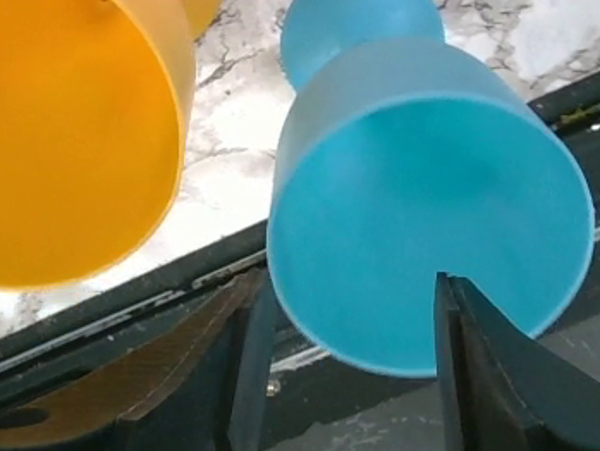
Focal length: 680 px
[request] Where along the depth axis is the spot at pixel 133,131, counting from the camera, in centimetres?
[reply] Approximately 20.8 cm.
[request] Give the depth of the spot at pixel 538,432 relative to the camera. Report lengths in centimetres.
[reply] I'd say 6.5 cm.
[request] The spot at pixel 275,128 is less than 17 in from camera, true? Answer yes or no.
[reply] yes
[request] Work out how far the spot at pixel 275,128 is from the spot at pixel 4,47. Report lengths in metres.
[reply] Just about 0.141 m.
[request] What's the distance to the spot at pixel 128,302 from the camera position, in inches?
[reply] Approximately 15.1 in.
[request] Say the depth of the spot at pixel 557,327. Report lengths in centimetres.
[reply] It's 39.7 cm away.
